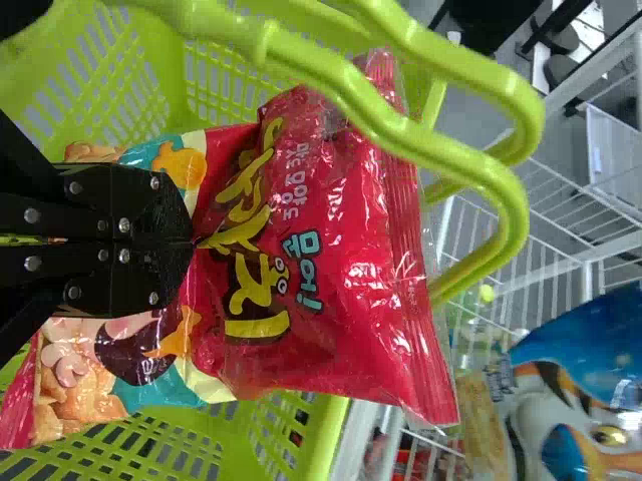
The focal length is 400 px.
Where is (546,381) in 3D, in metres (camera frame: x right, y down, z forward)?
(0.212, 0.138, 0.377)

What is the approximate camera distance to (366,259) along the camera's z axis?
0.477 feet

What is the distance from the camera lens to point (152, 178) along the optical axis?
14.2 cm

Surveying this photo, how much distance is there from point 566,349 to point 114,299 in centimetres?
40.8

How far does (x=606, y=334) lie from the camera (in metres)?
0.360

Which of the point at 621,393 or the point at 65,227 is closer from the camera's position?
the point at 65,227

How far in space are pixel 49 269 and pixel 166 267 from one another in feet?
0.161

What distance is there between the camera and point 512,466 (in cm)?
37.9

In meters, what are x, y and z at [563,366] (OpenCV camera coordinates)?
(0.227, 0.123, 0.374)

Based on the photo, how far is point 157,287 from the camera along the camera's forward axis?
14.6 centimetres

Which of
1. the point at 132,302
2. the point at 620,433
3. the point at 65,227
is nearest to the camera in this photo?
the point at 65,227

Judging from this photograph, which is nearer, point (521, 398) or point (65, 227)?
point (65, 227)

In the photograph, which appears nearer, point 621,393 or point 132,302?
point 132,302

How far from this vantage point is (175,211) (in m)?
0.162

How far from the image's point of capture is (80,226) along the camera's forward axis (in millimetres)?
111

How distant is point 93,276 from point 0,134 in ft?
0.154

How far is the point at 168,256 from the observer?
0.497 ft

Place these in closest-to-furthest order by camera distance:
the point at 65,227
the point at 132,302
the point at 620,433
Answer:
the point at 65,227, the point at 132,302, the point at 620,433

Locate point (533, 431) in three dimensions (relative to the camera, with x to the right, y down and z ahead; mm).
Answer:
(197, 184, 371)

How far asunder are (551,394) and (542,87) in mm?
2253

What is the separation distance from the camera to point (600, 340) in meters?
0.362

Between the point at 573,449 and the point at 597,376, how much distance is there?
0.220 feet

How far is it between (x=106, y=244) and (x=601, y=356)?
404mm
